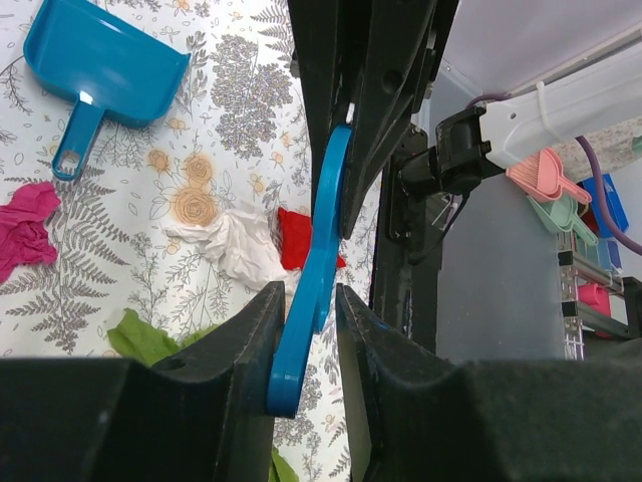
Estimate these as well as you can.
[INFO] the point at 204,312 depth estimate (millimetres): 372
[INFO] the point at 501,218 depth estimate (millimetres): 713
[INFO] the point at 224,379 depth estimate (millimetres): 61
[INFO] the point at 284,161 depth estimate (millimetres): 462
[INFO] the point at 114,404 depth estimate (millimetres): 32
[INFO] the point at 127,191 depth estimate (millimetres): 355
